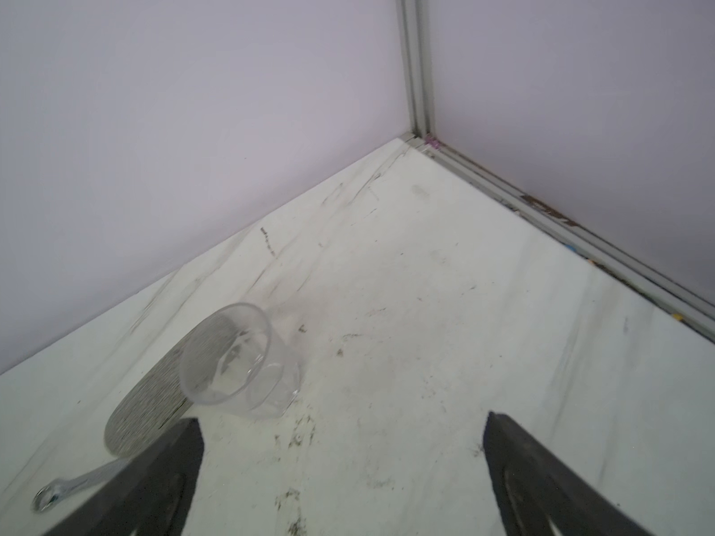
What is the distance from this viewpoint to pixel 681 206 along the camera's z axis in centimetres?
27.9

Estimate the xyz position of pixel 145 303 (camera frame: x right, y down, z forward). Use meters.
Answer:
(-0.321, 0.049, 0.437)

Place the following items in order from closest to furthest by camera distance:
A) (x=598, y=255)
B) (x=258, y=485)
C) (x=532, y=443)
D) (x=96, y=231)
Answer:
(x=532, y=443), (x=258, y=485), (x=598, y=255), (x=96, y=231)

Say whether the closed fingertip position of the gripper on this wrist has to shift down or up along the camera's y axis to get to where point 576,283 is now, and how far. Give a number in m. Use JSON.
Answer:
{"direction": "up", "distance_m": 0.034}

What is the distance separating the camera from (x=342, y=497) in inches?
9.73

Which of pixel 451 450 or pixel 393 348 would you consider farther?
pixel 393 348

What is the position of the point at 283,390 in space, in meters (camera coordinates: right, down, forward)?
(-0.068, 0.103, 0.271)

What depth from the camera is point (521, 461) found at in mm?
80

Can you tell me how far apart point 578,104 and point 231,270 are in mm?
451

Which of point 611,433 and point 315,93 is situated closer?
point 611,433

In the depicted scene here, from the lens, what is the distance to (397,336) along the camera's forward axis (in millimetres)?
315

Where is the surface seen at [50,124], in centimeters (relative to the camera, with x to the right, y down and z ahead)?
(-34.5, -15.1, 31.2)

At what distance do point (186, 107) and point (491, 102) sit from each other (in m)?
0.392

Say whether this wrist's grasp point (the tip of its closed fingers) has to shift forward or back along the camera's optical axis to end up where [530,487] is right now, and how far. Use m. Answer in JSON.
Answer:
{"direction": "back", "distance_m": 0.018}

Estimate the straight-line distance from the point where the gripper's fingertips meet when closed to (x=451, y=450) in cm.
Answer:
19.5

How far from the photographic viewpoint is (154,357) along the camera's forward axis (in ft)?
1.227

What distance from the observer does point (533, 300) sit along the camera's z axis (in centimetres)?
30.6

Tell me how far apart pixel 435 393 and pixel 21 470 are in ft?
1.540

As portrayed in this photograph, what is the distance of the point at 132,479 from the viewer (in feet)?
0.221

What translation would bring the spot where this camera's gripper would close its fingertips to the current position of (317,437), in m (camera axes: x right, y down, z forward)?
(-0.030, 0.097, 0.181)

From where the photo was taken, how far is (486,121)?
41.7 centimetres

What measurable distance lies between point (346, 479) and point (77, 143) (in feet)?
1.471

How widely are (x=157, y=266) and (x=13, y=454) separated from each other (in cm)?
26.1

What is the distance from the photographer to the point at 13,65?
274 millimetres

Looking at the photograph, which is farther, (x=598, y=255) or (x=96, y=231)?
(x=96, y=231)

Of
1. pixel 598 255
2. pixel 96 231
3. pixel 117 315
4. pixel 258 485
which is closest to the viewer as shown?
pixel 258 485

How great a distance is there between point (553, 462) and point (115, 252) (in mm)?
539
